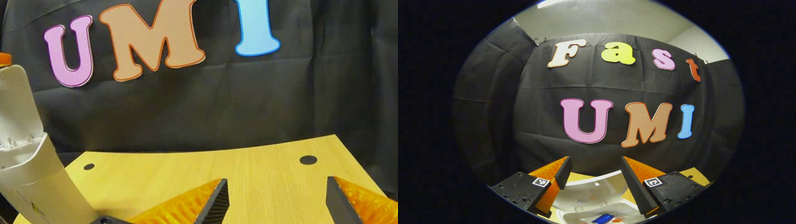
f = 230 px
(1) What's the distance between the wooden table at x=264, y=164 and pixel x=370, y=52, in centimetres? Answer in a sentence.
Solution: That's roughly 78.8 cm.
(2) Please identify which of the wooden table at x=264, y=164 and pixel x=213, y=67 is nearest the camera. Answer in a sentence.
Solution: The wooden table at x=264, y=164 is nearer.
(3) Estimate the distance that separates pixel x=185, y=98 and pixel x=192, y=72. (Unit: centimetres) Tell me briefly.
Solution: 11.4 cm or so.
(4) Can you tell how far pixel x=185, y=98 is from the camera, in centimetres? Tell me briefly.
Solution: About 88.1 cm.
(5) how far apart pixel x=88, y=59 and pixel x=196, y=157
(Unit: centimetres) Tell me briefly.
Solution: 61.7 cm
(6) how far is it pixel x=162, y=109 to pixel x=213, y=67
(Unit: centimetres) Tell me briefly.
Solution: About 27.4 cm, straight-line.
